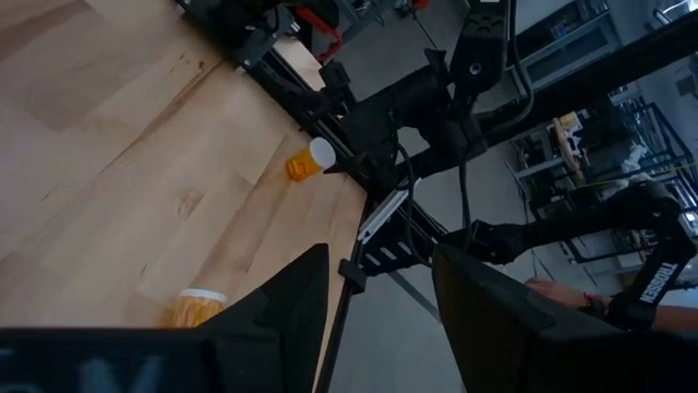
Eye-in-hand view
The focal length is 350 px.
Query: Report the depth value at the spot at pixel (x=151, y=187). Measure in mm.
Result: 376 mm.
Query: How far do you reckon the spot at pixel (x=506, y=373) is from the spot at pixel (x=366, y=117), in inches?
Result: 15.7 in.
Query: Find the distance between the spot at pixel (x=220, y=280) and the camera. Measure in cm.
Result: 39.9 cm.
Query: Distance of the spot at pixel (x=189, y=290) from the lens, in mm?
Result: 334 mm.
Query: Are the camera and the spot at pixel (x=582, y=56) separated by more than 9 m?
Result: No.
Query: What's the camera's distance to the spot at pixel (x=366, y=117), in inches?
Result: 17.3 in.
